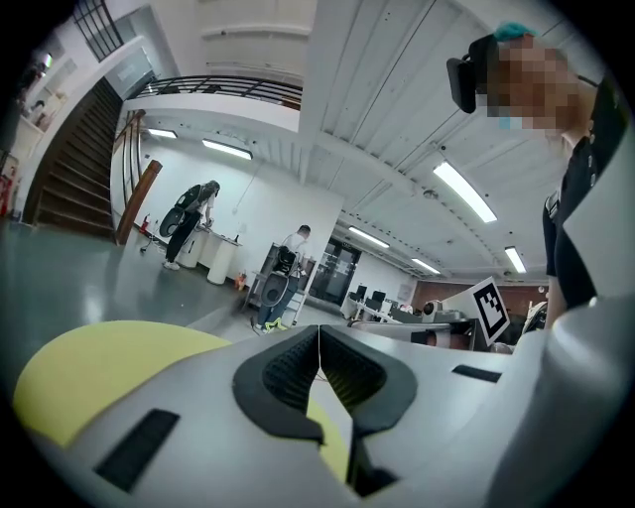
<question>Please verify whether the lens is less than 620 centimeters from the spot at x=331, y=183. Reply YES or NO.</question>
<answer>YES</answer>
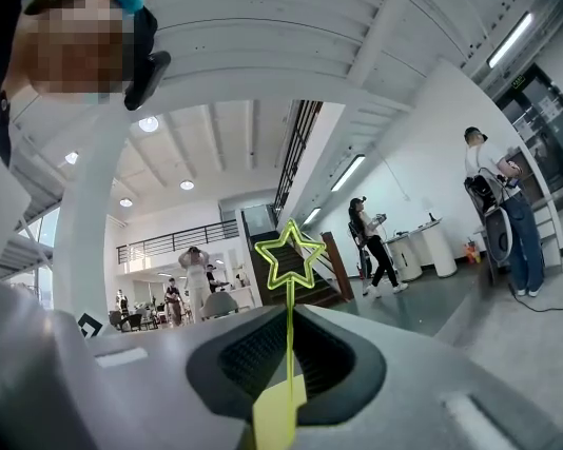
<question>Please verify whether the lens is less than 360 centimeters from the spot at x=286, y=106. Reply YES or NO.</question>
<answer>NO</answer>
